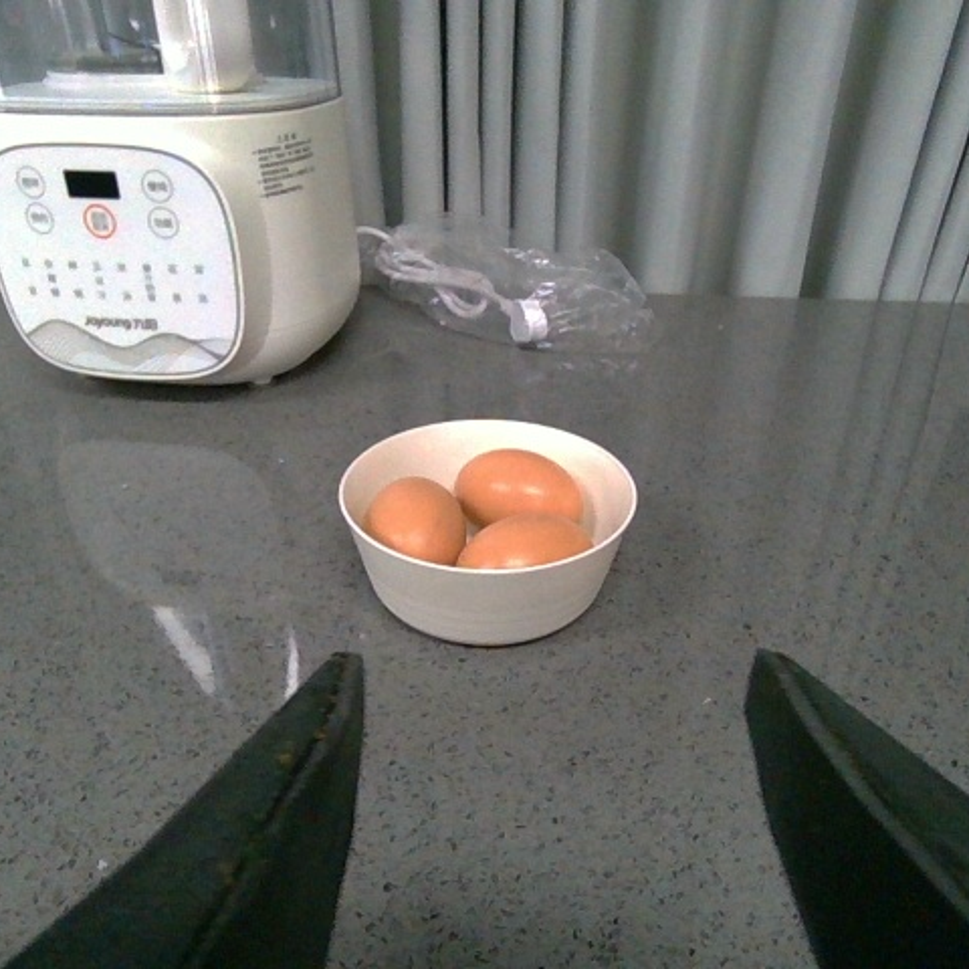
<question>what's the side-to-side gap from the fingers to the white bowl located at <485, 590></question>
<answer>With respect to the gripper tips, the lateral displacement of the white bowl located at <485, 590> is 0.5 cm to the left.</answer>
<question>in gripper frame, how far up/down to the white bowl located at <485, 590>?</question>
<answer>The TCP, moving up or down in the gripper frame to center on the white bowl located at <485, 590>, needs to go 10.1 cm down.</answer>
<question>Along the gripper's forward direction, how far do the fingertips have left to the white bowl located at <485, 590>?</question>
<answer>Counting only the direction the gripper points, the white bowl located at <485, 590> is ahead of the jaw tips by 15.3 cm.</answer>
